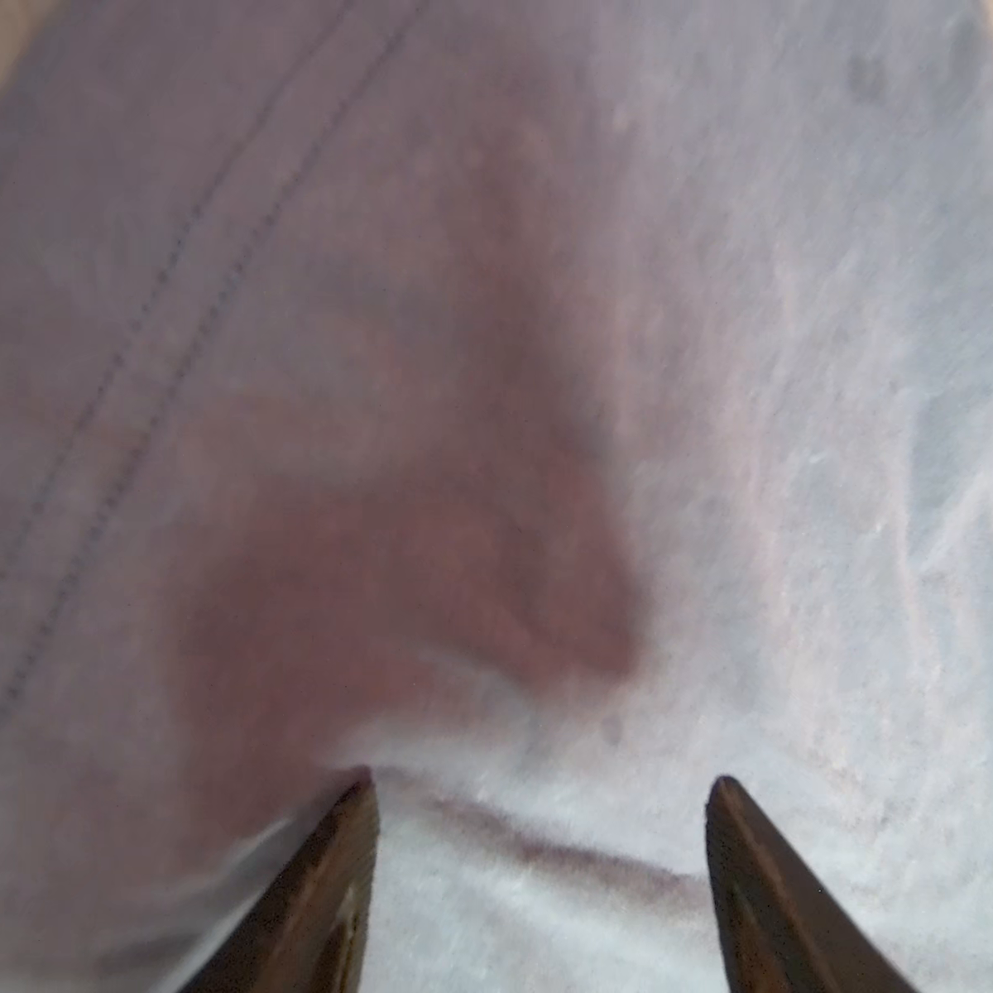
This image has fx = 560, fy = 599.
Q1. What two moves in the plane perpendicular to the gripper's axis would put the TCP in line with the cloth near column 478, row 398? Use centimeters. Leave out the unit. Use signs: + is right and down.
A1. (-1.0, -5.9)

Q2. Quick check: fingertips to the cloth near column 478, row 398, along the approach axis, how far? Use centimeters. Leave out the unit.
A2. 3.0

